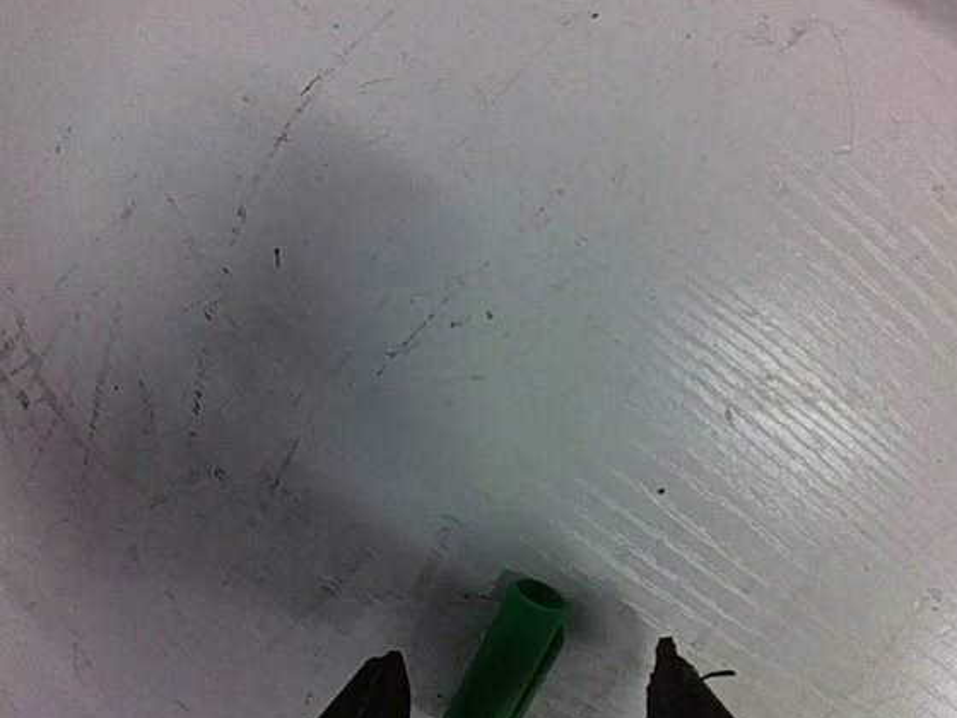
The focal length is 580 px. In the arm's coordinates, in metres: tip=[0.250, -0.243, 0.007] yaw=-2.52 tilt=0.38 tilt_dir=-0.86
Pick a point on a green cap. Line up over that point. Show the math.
Green cap: at (522, 645)
Where the gripper would land: (534, 671)
Offset right in the image: about -0.003 m
Offset up in the image: about 0.006 m
Image right, in the arm's axes = (cos(yaw), sin(yaw)) = (cos(-2.52), sin(-2.52)) = (-0.813, -0.582)
Image up, in the arm's axes = (-sin(yaw), cos(yaw)) = (0.582, -0.813)
Move = offset right * image right + offset up * image up = -0.003 * (-0.813, -0.582) + 0.006 * (0.582, -0.813) = (0.006, -0.003) m
Target = tip + move = (0.250, -0.243) + (0.006, -0.003) = (0.256, -0.246) m
Length of the move = sqrt(0.006^2 + (-0.003)^2) = 0.007 m
Lined up before moving (within 0.02 m)? 0.007 < 0.02, so yes
